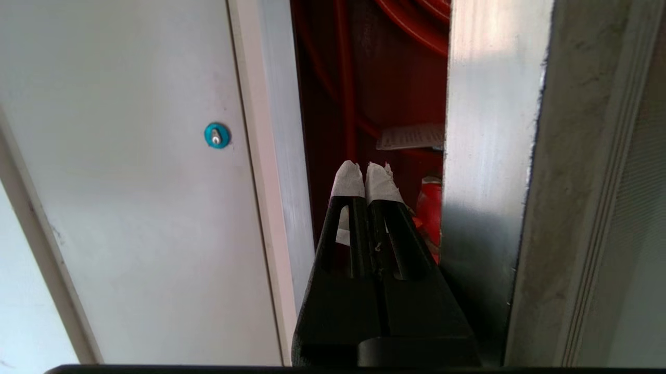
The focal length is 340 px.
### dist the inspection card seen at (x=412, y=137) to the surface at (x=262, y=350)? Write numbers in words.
Twenty-seven inches

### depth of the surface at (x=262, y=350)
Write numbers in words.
Thirty-four inches

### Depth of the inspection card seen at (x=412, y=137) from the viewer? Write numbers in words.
Eighteen inches

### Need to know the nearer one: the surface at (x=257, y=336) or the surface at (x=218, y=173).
The surface at (x=218, y=173)

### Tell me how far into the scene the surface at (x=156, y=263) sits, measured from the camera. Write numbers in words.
Thirty-one inches

